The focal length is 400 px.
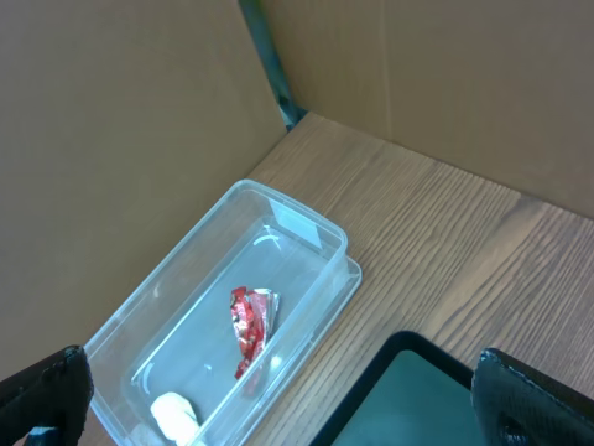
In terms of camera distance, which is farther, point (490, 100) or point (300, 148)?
point (300, 148)

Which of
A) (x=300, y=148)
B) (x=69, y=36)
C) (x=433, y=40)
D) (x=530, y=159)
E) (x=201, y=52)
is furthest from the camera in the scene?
(x=300, y=148)

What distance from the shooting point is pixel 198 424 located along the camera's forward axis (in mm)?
471

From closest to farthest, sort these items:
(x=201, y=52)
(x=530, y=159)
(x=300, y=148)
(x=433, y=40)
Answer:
(x=433, y=40), (x=530, y=159), (x=201, y=52), (x=300, y=148)

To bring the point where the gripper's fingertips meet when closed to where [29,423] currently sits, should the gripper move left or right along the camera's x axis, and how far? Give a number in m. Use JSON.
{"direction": "left", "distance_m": 0.045}

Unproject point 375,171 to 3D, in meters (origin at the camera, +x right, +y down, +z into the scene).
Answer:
(0.121, -0.080, 0.629)

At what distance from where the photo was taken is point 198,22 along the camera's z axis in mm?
509

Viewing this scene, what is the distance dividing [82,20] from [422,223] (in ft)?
1.552

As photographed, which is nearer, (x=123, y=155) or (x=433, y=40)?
(x=433, y=40)

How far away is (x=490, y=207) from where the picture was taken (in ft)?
1.784

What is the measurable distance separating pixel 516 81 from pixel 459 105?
3.19 inches

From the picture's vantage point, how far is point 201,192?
640 mm

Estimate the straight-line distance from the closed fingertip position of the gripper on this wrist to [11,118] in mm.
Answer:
432

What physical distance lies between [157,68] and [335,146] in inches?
12.25

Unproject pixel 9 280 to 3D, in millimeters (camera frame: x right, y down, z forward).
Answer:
(-341, 68, 458)

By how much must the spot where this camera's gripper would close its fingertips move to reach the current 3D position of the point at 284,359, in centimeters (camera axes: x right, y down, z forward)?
(-1.1, 12.8, 38.3)

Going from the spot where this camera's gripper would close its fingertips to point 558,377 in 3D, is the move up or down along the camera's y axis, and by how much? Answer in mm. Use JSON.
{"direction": "down", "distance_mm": 123}

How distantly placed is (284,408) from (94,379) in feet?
0.770

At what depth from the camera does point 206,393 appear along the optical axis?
0.499 meters

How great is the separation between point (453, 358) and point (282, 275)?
23.7 centimetres

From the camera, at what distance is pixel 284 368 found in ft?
1.591

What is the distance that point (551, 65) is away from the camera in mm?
389

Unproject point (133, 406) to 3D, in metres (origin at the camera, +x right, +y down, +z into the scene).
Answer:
(-0.213, 0.239, 0.510)

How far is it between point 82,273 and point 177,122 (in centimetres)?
24.4

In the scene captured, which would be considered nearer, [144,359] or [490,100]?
[490,100]

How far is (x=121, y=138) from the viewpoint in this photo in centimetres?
49.3

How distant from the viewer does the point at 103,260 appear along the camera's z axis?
549mm
